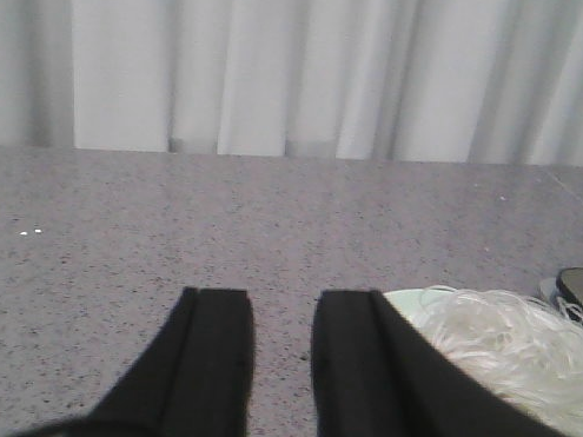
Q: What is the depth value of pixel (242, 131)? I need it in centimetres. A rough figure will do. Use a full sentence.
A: The distance from the camera to pixel (242, 131) is 68 cm.
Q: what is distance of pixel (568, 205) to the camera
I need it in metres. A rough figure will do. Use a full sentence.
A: Along the camera's viewing axis, pixel (568, 205) is 0.65 m out.
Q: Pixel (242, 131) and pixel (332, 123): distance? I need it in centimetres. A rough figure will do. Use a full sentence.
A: The 3D distance between pixel (242, 131) and pixel (332, 123) comes to 11 cm.
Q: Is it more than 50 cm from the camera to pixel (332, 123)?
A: Yes.
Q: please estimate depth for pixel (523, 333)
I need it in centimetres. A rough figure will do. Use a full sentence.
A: Pixel (523, 333) sits 33 cm from the camera.
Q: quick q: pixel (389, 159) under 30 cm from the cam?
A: No.
